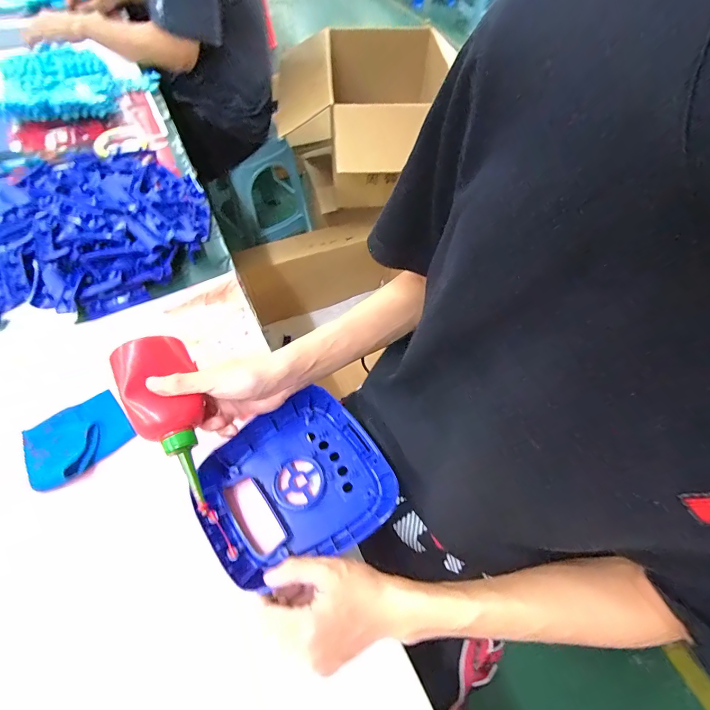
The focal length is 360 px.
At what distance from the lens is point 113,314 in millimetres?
510

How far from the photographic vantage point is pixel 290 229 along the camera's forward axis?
60.02 inches

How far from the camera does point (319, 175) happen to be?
4.267ft

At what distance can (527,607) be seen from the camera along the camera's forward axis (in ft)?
0.977

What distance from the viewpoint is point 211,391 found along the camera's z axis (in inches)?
13.39

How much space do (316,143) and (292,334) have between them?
3.307ft

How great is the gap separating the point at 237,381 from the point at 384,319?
176 millimetres

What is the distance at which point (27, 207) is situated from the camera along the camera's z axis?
1.892ft

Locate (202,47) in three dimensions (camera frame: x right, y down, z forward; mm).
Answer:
(-390, -784, 918)

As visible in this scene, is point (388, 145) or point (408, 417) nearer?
point (408, 417)

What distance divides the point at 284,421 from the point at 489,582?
0.265 metres

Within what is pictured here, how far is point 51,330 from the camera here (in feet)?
1.632

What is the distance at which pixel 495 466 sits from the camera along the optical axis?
0.369m

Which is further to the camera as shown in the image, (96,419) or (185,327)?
(185,327)

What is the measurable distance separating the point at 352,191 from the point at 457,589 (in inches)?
45.55

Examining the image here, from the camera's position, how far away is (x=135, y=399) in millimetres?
320

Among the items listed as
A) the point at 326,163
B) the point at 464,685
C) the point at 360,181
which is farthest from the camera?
the point at 326,163

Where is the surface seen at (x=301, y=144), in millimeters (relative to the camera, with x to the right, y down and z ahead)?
(-253, -995, 1696)

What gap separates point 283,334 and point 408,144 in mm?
767

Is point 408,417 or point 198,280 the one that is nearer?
point 408,417

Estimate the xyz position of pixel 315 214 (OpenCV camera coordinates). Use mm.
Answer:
(-173, -609, 1554)

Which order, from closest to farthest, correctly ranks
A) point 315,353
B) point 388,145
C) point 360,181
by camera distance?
1. point 315,353
2. point 388,145
3. point 360,181

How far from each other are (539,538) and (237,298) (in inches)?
18.34
